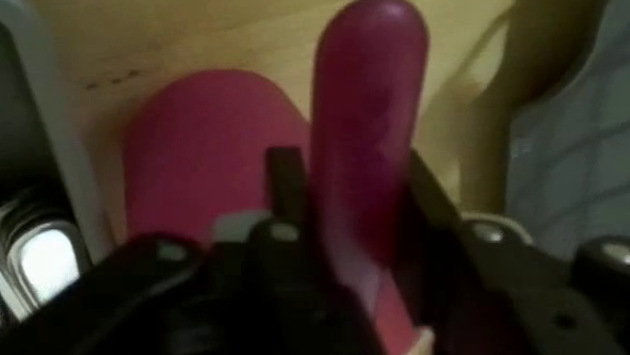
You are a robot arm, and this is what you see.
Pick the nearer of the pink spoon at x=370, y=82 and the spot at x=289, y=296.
The spot at x=289, y=296 sits closer.
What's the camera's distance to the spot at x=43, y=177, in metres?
Depth: 0.235 m.
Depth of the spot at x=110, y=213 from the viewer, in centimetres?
Somewhere near 26.1 cm.
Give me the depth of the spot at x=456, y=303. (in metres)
That's 0.131 m.
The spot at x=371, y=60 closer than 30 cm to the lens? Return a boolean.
True
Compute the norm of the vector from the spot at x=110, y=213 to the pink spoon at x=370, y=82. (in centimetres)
Straight line: 14.7 cm.
